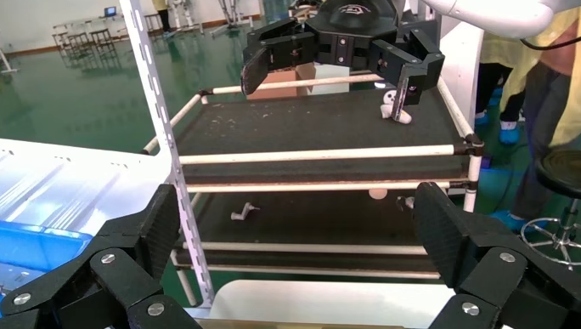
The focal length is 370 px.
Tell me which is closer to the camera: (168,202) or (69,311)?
(69,311)

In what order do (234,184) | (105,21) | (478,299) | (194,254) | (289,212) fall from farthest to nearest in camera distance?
1. (105,21)
2. (289,212)
3. (234,184)
4. (194,254)
5. (478,299)

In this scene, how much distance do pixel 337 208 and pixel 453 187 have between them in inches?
23.56

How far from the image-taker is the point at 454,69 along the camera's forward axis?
6.781ft

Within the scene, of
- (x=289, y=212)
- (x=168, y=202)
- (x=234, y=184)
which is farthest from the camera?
(x=289, y=212)

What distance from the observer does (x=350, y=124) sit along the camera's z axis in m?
1.435

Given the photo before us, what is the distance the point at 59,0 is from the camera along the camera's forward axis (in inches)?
221.28

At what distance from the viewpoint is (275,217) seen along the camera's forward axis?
1605 millimetres

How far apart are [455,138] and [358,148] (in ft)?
1.041

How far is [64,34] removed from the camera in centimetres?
575.2

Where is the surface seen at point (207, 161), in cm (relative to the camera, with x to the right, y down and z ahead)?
(-26.5, -1.0, 117.0)

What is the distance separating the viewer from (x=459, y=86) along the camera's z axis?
81.92 inches

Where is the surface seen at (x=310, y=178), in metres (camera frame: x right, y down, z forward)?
(0.060, 0.043, 1.148)

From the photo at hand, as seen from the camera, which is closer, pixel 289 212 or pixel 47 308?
pixel 47 308

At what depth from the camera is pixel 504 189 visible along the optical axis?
234.3 centimetres

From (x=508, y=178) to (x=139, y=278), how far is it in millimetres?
2771

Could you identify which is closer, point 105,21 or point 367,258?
point 367,258

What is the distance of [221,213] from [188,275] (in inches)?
11.73

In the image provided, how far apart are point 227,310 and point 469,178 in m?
0.814

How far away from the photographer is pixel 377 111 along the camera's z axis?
1535 mm

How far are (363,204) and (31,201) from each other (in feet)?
4.457

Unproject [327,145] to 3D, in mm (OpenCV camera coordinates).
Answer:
(126, -64, 1292)

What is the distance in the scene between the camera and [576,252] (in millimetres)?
1831
